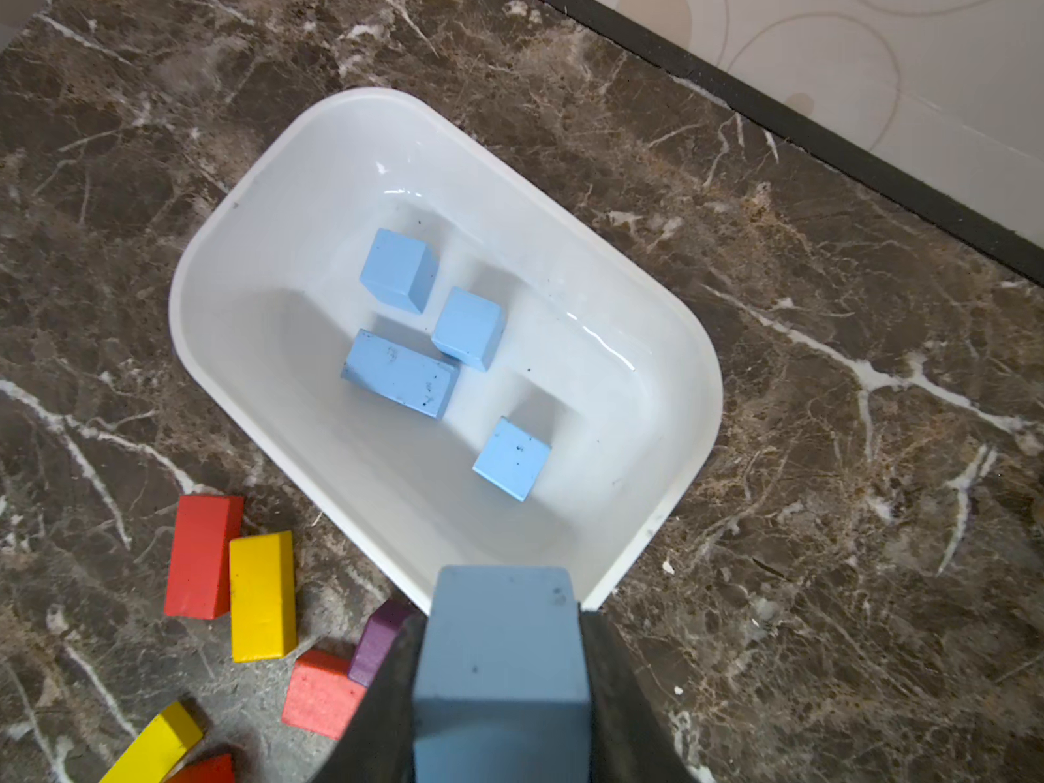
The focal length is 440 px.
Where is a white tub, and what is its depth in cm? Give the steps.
Pixel: (196, 271)
Opposite edges: (225, 198), (654, 534)
Apparent size = √((654 - 225)² + (534 - 198)²) = 545 px
Real size ≈ 24.9 cm
Depth = focal length × real size / apparent size = 440 × 24.9 / 545 = 20.1 cm
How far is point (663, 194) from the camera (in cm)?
26.9
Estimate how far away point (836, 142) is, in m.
0.282
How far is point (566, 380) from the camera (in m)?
0.254
